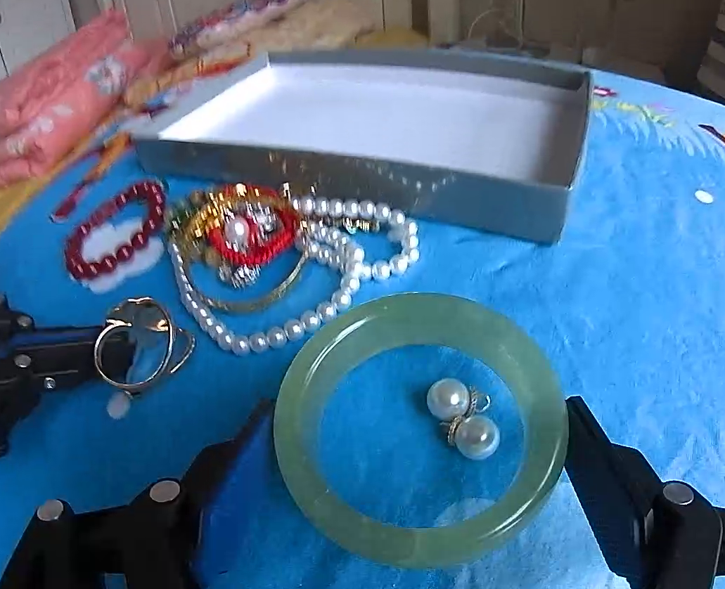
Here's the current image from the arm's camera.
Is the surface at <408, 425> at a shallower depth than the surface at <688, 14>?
Yes.
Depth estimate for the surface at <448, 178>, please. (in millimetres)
177mm.
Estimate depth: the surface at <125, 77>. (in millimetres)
974mm.
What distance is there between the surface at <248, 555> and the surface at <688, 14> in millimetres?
1183mm.
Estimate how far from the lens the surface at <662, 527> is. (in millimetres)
55mm.
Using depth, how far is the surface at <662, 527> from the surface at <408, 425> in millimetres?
89mm.
